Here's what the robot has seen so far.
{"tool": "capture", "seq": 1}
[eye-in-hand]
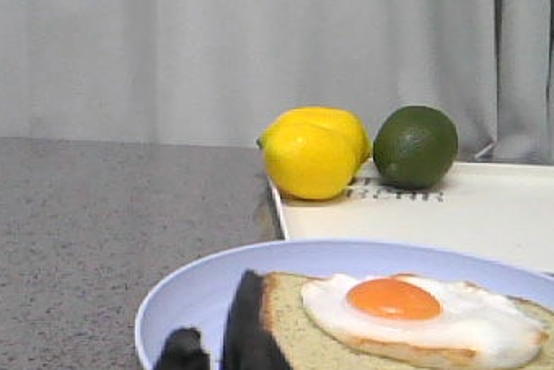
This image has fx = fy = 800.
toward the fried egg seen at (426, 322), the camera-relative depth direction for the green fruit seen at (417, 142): closer
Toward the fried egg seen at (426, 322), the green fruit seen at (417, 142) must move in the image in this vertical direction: down.
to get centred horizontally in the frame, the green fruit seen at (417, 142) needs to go left.
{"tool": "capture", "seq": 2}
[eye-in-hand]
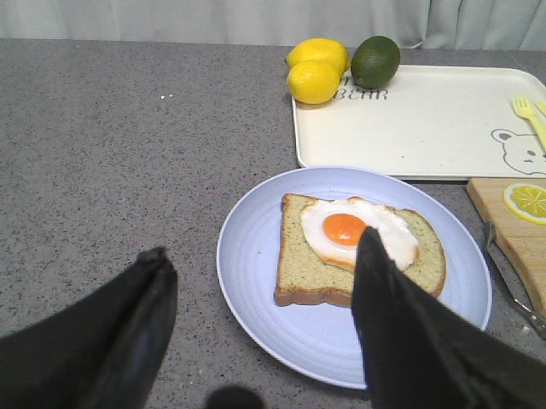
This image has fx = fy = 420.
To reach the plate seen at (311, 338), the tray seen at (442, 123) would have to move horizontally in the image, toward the left.
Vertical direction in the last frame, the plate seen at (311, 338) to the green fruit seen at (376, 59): up.
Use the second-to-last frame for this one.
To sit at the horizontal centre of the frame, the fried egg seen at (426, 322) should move left.
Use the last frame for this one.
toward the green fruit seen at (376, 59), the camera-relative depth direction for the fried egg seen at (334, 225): farther
